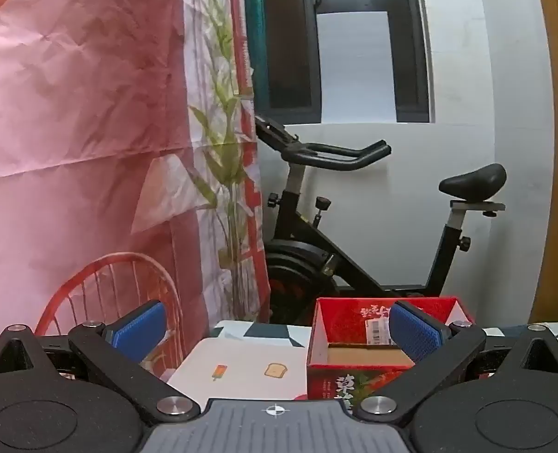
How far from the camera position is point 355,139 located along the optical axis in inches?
52.77

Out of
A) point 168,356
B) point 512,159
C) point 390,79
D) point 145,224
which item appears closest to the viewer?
point 145,224

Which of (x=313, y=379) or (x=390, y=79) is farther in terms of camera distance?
(x=390, y=79)

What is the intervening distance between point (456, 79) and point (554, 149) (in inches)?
23.85

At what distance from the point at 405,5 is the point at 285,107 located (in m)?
0.748

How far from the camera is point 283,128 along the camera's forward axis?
4.028 ft

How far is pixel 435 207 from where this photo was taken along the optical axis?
1.312 m

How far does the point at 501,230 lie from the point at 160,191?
1204mm

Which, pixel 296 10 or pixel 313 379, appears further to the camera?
pixel 296 10

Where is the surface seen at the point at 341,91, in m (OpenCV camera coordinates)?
(0.276, -0.592, 1.418)

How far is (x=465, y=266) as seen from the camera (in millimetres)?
1342

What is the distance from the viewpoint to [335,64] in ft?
4.582

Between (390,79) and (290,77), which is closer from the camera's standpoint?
(390,79)

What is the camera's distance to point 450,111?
1198mm

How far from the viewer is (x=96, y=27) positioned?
38.3cm

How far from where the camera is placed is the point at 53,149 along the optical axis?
0.349 metres

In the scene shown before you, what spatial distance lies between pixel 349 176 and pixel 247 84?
0.611 meters

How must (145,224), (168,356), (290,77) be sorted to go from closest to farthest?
(145,224) < (168,356) < (290,77)

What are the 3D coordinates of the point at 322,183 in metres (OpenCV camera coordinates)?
(0.181, -0.178, 1.415)

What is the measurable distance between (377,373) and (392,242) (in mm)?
984

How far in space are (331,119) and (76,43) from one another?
1231mm

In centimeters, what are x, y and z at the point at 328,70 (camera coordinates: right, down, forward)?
(22.0, -69.3, 141.3)

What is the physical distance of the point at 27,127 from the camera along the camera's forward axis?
0.305m
